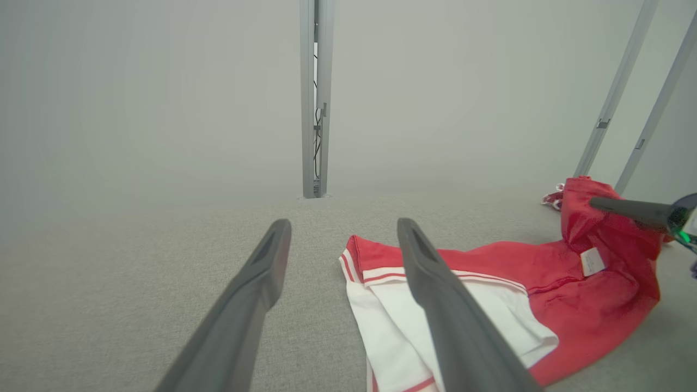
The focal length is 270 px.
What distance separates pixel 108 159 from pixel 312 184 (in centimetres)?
48.9

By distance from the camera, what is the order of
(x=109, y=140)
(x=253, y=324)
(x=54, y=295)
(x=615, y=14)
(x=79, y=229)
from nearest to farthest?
(x=253, y=324) < (x=54, y=295) < (x=79, y=229) < (x=109, y=140) < (x=615, y=14)

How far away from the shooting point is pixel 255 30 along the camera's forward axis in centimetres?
56.6

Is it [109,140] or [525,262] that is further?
[109,140]

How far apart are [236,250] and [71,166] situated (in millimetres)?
592

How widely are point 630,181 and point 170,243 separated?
4.345 ft

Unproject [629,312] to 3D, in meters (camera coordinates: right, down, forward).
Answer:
(0.283, 0.106, 0.255)

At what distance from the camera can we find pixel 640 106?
2.711 feet

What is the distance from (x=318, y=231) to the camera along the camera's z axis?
0.365 metres

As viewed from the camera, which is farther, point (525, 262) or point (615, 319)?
point (525, 262)

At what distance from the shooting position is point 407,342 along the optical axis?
0.668 ft

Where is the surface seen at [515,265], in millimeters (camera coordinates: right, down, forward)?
(193, 68, 307)

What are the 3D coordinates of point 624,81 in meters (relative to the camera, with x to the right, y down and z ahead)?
(0.925, -0.426, 0.846)

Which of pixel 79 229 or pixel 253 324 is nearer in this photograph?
pixel 253 324

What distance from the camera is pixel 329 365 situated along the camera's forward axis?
20.1 cm

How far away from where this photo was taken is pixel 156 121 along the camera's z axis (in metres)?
0.592

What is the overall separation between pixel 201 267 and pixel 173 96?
48.7 centimetres

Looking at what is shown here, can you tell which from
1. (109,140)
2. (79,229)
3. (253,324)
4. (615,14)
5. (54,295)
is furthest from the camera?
(615,14)

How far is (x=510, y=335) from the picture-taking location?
225 millimetres

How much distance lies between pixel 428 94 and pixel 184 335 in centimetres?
75.6

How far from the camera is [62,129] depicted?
0.548 m

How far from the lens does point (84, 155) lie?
58.3 cm

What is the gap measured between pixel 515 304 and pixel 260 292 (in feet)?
0.889
